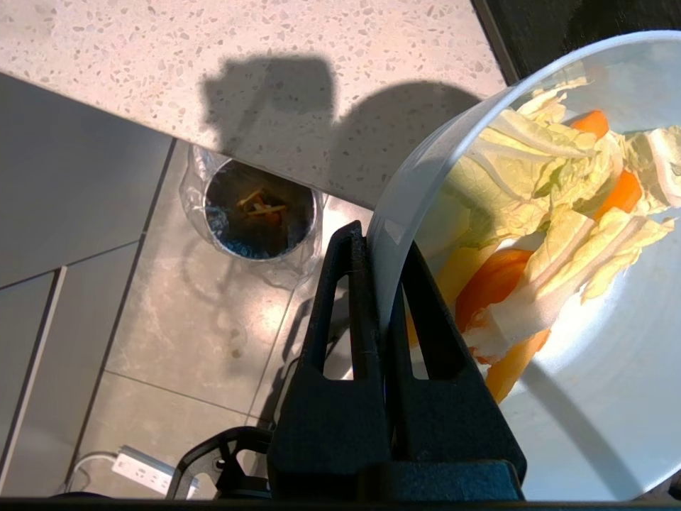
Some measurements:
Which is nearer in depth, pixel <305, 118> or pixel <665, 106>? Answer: pixel <665, 106>
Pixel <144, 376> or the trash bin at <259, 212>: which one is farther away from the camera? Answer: pixel <144, 376>
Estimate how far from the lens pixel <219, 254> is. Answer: 43 in
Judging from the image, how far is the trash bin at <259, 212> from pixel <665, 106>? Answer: 34 in
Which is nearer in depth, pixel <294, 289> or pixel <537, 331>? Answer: pixel <537, 331>
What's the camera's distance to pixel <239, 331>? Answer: 44 in
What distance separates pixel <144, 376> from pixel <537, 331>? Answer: 46 in
